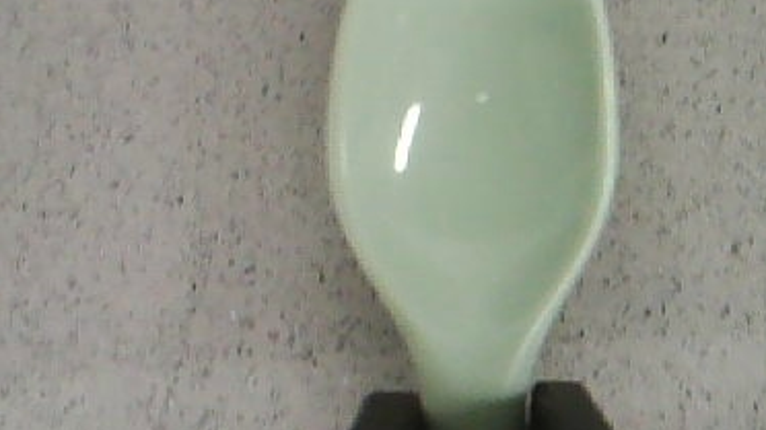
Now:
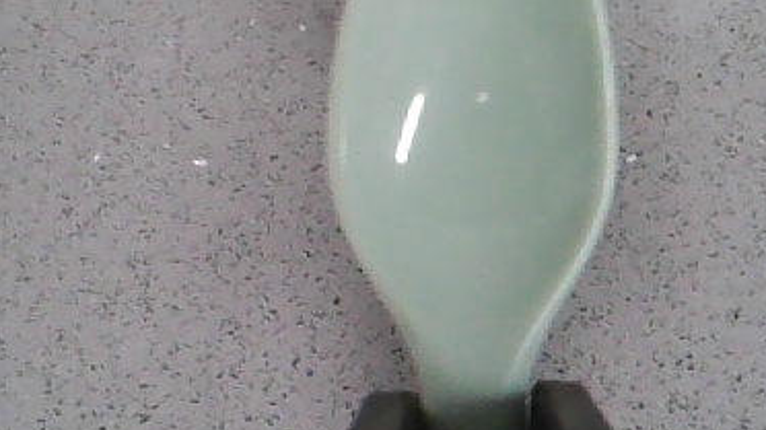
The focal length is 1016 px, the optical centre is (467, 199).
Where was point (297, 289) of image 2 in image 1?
[266, 26]
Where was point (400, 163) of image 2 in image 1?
moved
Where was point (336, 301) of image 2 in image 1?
[302, 35]
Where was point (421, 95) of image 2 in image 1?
moved
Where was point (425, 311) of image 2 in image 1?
moved
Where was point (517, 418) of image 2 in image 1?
on the gripper
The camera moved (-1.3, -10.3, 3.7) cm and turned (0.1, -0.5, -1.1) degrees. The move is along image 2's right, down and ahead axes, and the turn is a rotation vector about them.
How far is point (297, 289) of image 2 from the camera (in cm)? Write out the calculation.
In image 1: (266, 26)
Lens distortion: small
Without the rotation = (266, 26) rotated by (-0.1, 0.5, 1.1) degrees = (279, 24)
Parallax in y = 24 − 289 = -265 px
Pixels from centre = 24 − 199 = -175 px
Depth = (focal length × move down − pixels from centre × move ahead) / parallax = (1016 × (-10.3) − (-175) × 3.7) / (-265) = (-10464.8 − (-647.5)) / (-265) = -9817.3 / (-265) = 37.0 cm
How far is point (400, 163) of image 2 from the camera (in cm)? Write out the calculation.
In image 1: it moved, so can't triangulate
Depth ≈ 15.5 cm
